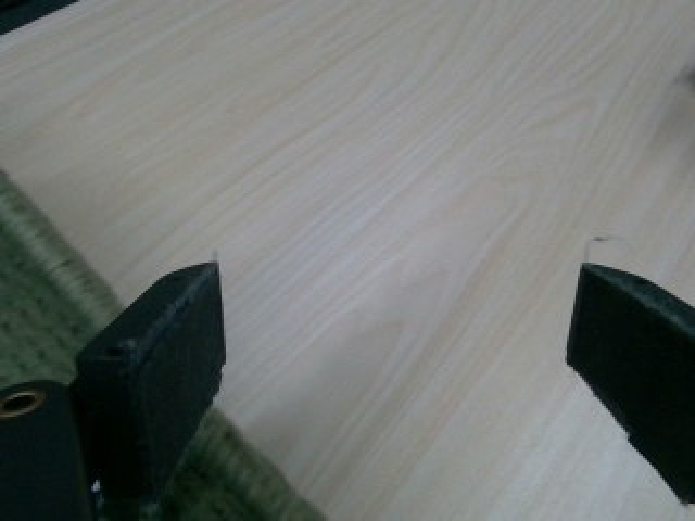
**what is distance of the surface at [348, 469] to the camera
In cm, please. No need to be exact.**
21 cm, roughly.

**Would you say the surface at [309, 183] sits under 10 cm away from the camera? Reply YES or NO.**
NO

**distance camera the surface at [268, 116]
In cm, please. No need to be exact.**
I'd estimate 32 cm.

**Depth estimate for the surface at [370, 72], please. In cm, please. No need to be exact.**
Roughly 35 cm from the viewpoint.

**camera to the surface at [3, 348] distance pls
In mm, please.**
Roughly 228 mm from the viewpoint.

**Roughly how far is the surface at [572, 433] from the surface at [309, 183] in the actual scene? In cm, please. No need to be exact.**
Roughly 20 cm.

